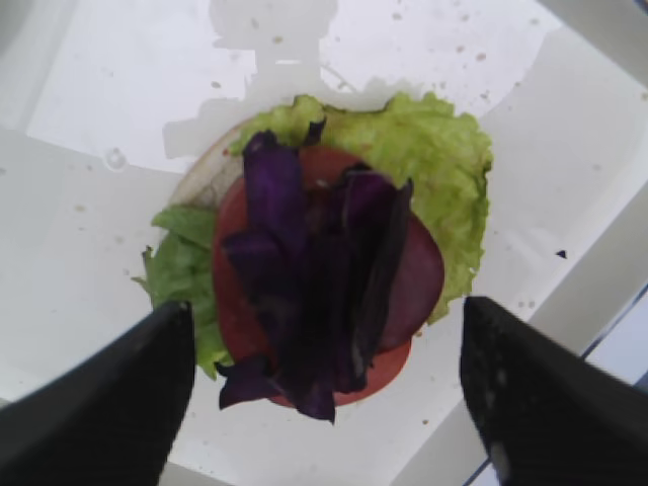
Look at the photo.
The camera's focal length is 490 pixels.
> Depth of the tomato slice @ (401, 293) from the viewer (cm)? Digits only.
15
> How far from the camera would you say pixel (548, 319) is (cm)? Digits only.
20
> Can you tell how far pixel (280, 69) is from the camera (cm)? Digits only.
16
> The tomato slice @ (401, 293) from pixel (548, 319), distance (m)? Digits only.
0.08
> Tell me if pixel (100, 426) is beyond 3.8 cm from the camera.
Yes.
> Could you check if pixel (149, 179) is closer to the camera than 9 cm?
No.
